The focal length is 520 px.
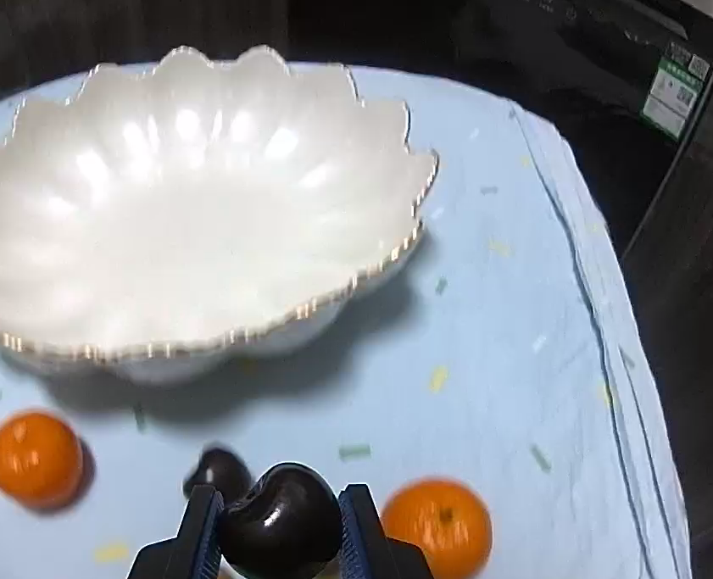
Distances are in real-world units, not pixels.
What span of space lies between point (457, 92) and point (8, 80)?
54.6cm

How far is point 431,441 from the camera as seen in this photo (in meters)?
0.233

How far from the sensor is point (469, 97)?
17.73 inches

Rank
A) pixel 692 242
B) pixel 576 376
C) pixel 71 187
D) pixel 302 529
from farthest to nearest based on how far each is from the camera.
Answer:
pixel 692 242 > pixel 71 187 > pixel 576 376 > pixel 302 529

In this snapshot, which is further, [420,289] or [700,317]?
[700,317]

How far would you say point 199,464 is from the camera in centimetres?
19.3

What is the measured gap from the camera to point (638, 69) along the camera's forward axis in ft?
1.287

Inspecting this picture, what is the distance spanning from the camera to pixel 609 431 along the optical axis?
0.789 feet

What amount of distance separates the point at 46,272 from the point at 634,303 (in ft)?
1.765

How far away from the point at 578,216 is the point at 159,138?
12.12 inches

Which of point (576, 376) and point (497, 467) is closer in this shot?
point (497, 467)

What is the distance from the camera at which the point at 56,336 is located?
0.765 feet

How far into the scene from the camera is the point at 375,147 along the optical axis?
31.4 centimetres

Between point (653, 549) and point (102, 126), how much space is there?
16.86 inches

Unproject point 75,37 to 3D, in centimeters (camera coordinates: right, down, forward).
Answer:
(-35.2, -35.2, 56.4)

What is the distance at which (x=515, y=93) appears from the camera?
0.521 meters

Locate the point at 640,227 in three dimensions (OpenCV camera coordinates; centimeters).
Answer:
(28.5, -7.0, 46.6)
